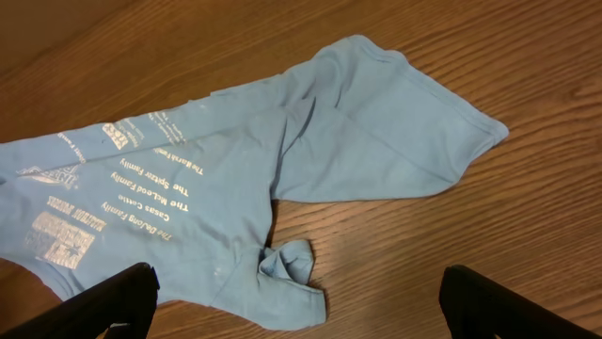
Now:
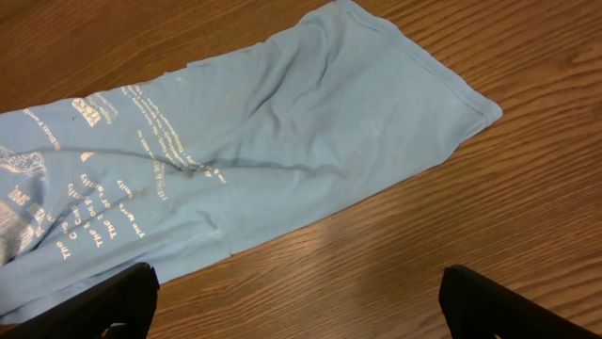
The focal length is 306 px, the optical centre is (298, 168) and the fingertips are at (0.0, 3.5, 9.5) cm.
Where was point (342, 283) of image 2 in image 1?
[354, 306]
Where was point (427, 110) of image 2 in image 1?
[436, 131]
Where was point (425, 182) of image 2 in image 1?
[435, 208]
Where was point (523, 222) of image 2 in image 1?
[532, 250]
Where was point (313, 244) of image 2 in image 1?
[326, 266]
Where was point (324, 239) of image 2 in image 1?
[337, 262]
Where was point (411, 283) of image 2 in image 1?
[422, 308]
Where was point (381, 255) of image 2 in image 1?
[393, 279]
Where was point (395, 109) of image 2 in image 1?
[406, 132]
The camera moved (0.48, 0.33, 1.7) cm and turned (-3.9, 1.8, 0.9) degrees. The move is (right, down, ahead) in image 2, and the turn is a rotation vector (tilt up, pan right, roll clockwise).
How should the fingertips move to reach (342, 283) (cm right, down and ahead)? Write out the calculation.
Match in image 1: (354, 306)
Lens distortion: small
Without the rotation = (354, 306) rotated by (3.9, -1.8, -0.9) degrees = (345, 280)
Parallax in x = 345 − 342 = 3 px, too small to triangulate
Depth ≈ 29.2 cm
Right of the camera ≈ 4.3 cm
Down from the camera ≈ 11.1 cm
From the fingertips = (right, down, depth) − fingertips = (4.3, 11.1, 29.2) − (0.0, 3.5, 9.5) = (4.3, 7.6, 19.7) cm
Would the fingertips close on that exact spot? no
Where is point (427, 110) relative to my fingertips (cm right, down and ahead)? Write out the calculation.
Match in image 1: (436, 131)
Lens distortion: small
Without the rotation = (436, 131) rotated by (3.9, -1.8, -0.9) degrees = (425, 108)
Parallax in x = 425 − 427 = -2 px, too small to triangulate
Depth ≈ 29.7 cm
Right of the camera = (x − centre x) × depth ÷ focal length = (427 − 298) × 29.7 ÷ 306 = 12.5 cm
Down from the camera = (y − centre y) × depth ÷ focal length = (110 − 168) × 29.7 ÷ 306 = -5.6 cm
From the fingertips = (right, down, depth) − fingertips = (12.5, -5.6, 29.7) − (0.0, 3.5, 9.5) = (12.5, -9.1, 20.2) cm
Would the fingertips close on that exact spot? no
